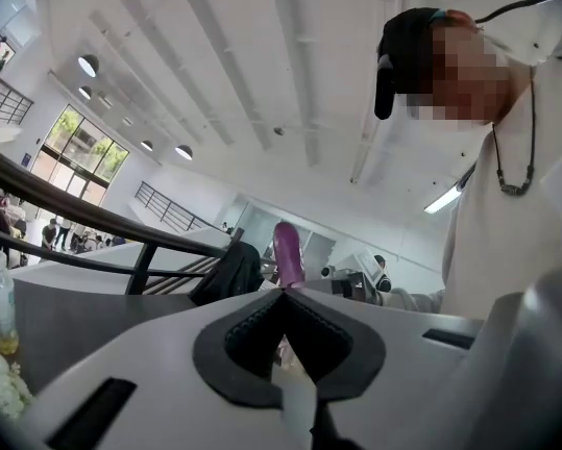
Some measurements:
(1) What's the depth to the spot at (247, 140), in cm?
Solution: 400.2 cm
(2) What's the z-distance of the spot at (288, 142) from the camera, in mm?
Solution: 3522 mm
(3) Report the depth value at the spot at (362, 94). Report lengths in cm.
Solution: 163.2 cm
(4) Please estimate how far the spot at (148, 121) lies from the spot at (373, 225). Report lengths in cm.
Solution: 734.7 cm
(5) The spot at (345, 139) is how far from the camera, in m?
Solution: 2.572 m
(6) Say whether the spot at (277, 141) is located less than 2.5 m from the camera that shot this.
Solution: no
